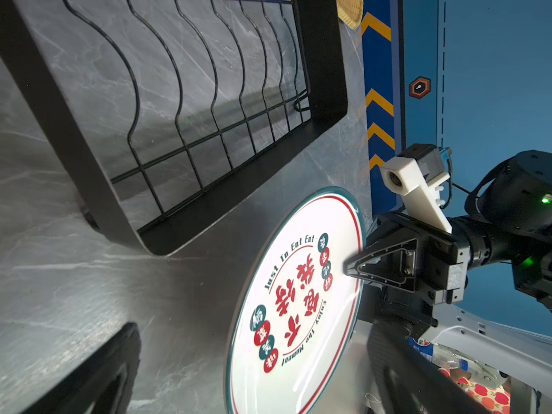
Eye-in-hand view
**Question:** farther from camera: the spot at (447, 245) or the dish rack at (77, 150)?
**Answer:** spot at (447, 245)

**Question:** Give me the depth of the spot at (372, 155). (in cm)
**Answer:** 69.3

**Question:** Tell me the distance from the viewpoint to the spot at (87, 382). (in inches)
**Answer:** 2.4

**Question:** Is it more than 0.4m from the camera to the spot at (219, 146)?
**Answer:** no

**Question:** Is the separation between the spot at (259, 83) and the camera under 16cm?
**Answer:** no

